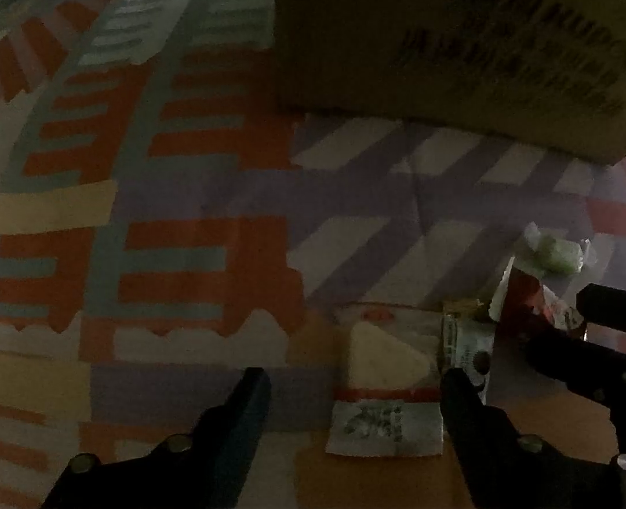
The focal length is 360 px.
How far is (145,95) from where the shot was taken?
180 millimetres

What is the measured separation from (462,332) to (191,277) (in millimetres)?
111

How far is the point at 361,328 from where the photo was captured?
0.421 ft

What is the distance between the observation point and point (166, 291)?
13.8 cm

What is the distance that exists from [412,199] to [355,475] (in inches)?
4.79

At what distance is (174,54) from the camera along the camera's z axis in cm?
19.5

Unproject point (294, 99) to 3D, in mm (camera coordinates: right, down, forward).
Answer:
(-10, -76, 163)

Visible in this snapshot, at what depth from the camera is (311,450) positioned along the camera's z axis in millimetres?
118

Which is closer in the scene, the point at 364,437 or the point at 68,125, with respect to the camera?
the point at 364,437

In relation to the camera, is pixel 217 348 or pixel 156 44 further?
pixel 156 44

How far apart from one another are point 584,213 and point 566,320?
0.088 m

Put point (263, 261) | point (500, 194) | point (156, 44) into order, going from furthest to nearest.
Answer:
1. point (156, 44)
2. point (500, 194)
3. point (263, 261)

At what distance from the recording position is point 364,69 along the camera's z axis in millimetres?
143

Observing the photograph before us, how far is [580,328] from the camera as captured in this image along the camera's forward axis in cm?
12.3

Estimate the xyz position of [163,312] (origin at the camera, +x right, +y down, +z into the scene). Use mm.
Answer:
(-61, 22, 135)

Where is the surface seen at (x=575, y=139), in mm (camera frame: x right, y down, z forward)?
(154, -74, 164)

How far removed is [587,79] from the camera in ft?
0.394

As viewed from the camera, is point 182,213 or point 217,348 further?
point 182,213

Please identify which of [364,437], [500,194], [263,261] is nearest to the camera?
[364,437]

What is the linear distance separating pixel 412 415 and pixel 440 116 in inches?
5.70

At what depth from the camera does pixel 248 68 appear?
0.620 ft

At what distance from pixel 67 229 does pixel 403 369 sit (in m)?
0.168
